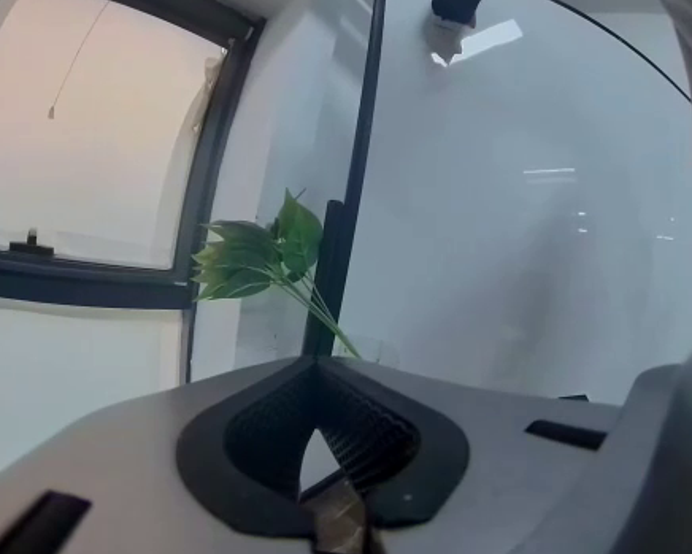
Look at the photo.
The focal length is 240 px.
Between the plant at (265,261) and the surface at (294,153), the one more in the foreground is the plant at (265,261).
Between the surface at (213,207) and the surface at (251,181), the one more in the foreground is the surface at (251,181).
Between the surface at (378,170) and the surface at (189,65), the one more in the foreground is the surface at (378,170).
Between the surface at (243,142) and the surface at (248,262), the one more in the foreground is the surface at (248,262).
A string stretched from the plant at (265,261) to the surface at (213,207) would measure 0.397 m.
